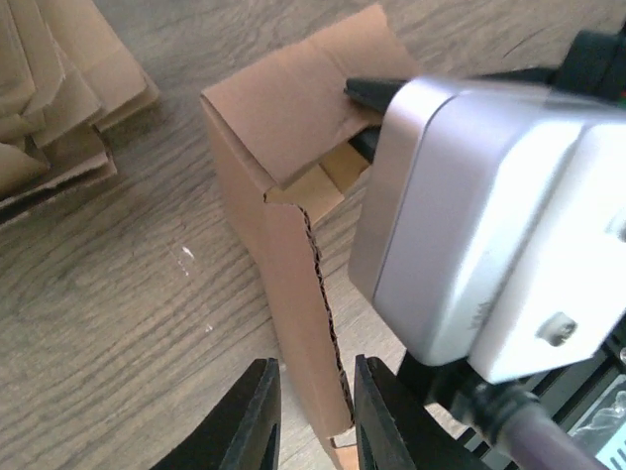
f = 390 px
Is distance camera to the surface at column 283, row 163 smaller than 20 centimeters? yes
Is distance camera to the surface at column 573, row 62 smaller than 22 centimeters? yes
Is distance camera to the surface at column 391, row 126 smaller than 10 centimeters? yes
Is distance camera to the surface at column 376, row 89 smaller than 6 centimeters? no
